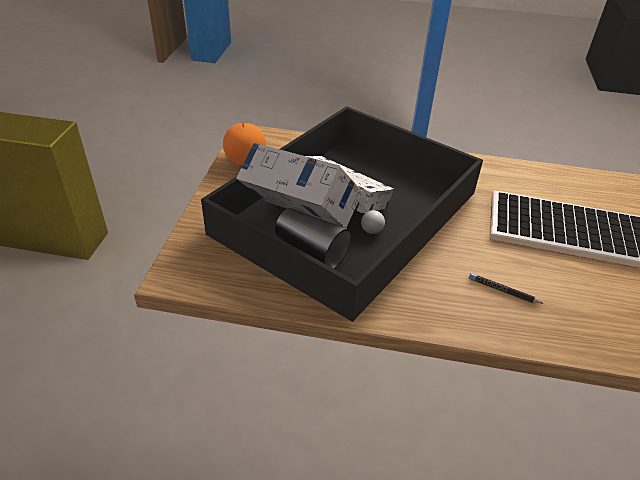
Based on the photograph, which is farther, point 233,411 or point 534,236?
point 233,411

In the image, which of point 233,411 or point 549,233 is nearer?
point 549,233

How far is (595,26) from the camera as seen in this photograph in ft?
12.775

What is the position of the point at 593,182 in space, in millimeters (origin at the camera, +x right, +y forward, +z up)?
(533, 1087, 112)

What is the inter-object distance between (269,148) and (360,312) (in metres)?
0.288

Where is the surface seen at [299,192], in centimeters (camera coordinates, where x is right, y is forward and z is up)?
(-3.0, 81.3, 6.9)

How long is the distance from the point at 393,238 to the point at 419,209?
9.7 centimetres

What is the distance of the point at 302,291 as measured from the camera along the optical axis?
84.3cm

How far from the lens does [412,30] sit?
3.724 meters

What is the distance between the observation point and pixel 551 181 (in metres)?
1.085

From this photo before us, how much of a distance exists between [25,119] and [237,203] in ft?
3.944

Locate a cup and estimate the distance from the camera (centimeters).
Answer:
(314,236), 84.2 centimeters

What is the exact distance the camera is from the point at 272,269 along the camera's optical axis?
86.3 cm

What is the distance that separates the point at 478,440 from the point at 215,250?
3.348ft

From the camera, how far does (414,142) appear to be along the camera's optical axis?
106.1 centimetres

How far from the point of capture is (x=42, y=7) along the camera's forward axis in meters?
3.805

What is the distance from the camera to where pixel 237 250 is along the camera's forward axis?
35.34 inches

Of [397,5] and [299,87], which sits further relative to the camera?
[397,5]

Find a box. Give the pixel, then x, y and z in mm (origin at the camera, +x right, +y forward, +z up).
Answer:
(300, 183), at (-29, 817, 83)
